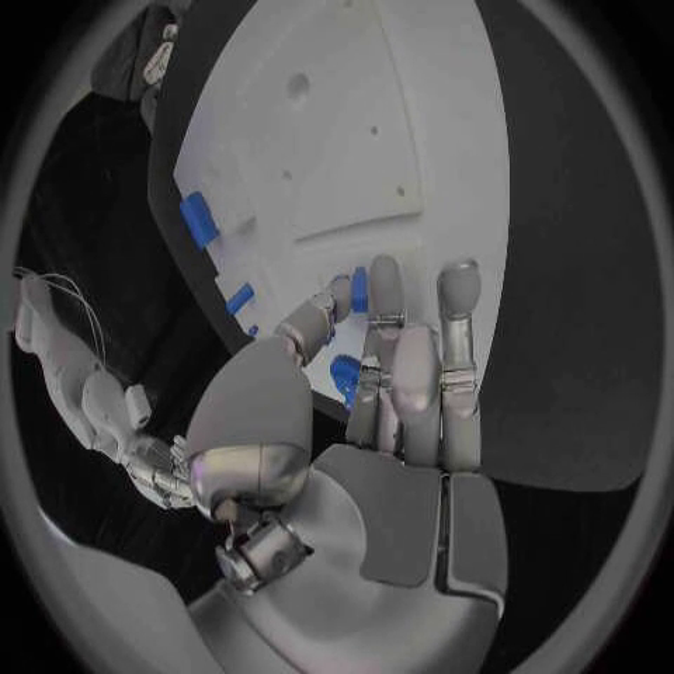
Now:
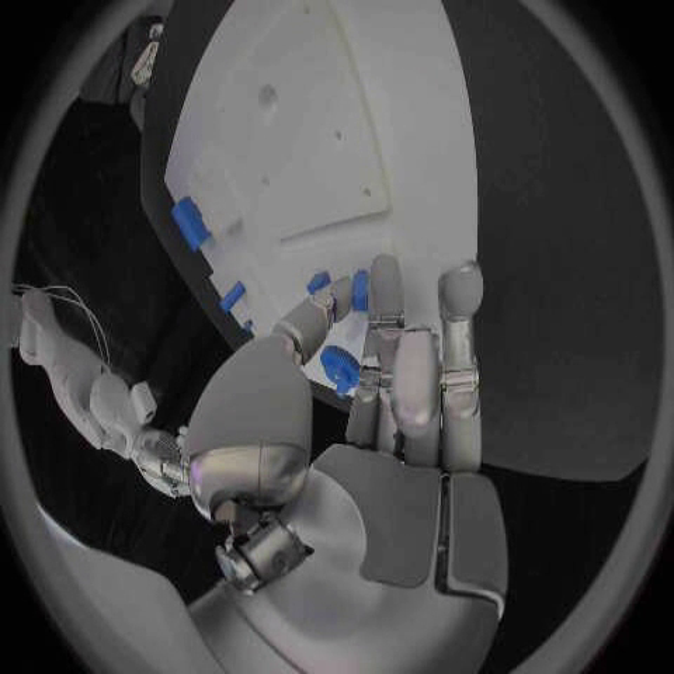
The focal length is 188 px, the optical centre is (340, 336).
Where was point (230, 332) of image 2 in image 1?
[232, 336]
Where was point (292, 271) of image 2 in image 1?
[308, 274]
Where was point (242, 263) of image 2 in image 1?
[251, 264]
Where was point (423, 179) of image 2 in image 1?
[457, 183]
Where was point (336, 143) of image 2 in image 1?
[370, 139]
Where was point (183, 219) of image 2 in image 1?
[191, 216]
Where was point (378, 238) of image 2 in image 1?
[406, 241]
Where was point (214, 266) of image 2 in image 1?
[220, 266]
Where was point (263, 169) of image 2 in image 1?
[285, 162]
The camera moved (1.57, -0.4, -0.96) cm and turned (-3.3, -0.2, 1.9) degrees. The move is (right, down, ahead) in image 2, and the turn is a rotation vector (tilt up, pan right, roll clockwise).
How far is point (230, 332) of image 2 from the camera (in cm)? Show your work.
Match in image 1: (232, 336)
Lens distortion: too large to triangulate
Estimated depth ≈ 54.2 cm
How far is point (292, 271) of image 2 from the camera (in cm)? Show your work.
Match in image 1: (308, 274)
Lens distortion: too large to triangulate
Estimated depth ≈ 17.8 cm
